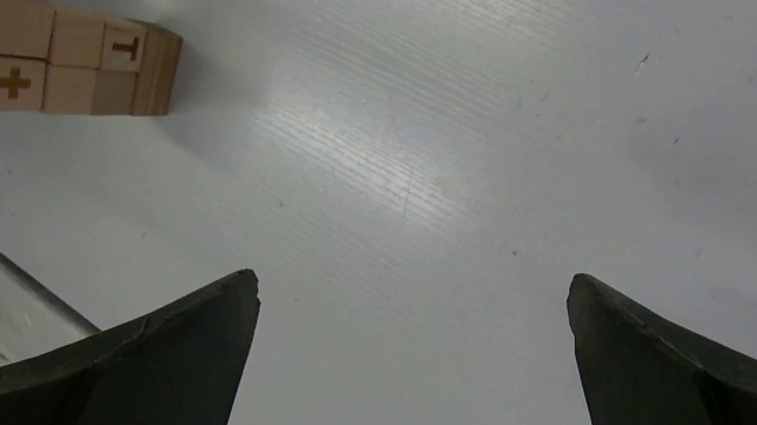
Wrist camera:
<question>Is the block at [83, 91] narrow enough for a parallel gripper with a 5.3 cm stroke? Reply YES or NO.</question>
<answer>YES</answer>
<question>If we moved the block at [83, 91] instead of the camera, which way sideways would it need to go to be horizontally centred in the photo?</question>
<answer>right</answer>
